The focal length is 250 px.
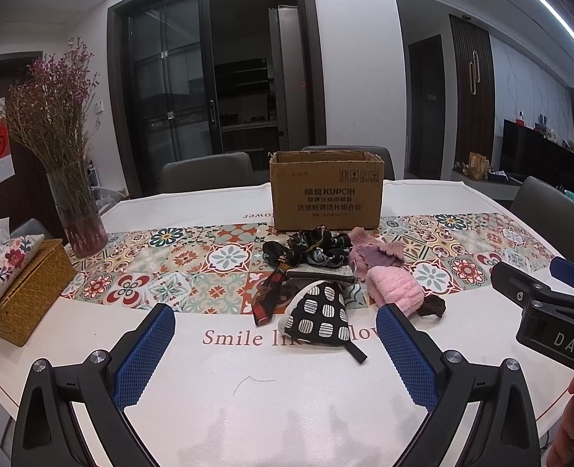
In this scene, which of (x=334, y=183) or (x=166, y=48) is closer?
(x=334, y=183)

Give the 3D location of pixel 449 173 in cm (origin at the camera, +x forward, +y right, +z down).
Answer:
(246.3, 199.0, -73.2)

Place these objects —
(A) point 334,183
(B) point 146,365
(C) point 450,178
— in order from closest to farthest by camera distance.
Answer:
(B) point 146,365 < (A) point 334,183 < (C) point 450,178

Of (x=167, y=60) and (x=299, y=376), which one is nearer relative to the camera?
(x=299, y=376)

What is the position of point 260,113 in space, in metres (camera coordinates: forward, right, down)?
(3.388, -0.392, -1.822)

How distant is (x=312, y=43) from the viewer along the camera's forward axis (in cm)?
122.2

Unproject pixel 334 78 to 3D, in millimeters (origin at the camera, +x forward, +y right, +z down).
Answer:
(1337, 318, -998)

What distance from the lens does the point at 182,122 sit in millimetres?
1564

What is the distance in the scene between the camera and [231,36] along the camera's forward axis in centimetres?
267.7

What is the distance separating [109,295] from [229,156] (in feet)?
2.173

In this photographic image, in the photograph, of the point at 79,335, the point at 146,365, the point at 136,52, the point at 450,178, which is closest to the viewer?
the point at 146,365

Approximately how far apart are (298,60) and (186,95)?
0.847 metres

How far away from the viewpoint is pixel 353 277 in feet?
0.999

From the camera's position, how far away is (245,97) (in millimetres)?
3261

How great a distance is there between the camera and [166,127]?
5.158ft

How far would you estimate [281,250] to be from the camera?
0.463 m

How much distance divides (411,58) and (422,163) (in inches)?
66.75

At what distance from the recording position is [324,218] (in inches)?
20.28

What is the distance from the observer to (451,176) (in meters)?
2.380

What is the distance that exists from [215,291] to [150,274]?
158mm

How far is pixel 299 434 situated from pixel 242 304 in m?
0.208

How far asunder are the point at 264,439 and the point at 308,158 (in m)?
0.576

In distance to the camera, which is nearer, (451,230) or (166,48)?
(451,230)
